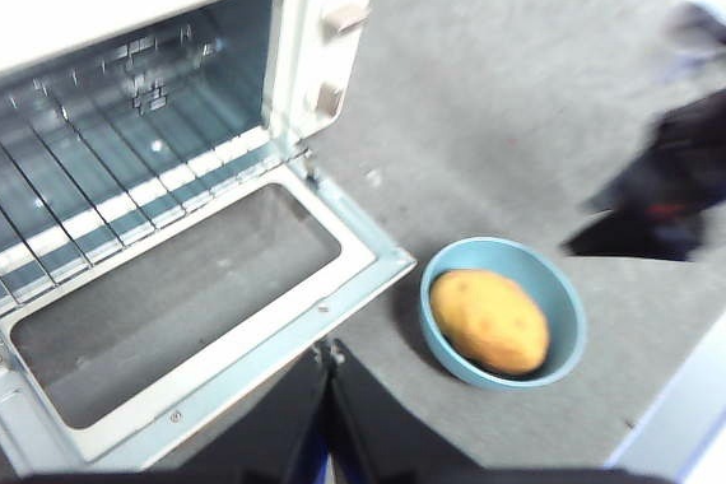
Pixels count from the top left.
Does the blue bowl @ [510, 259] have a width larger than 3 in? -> Yes
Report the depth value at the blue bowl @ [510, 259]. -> 46.5 cm
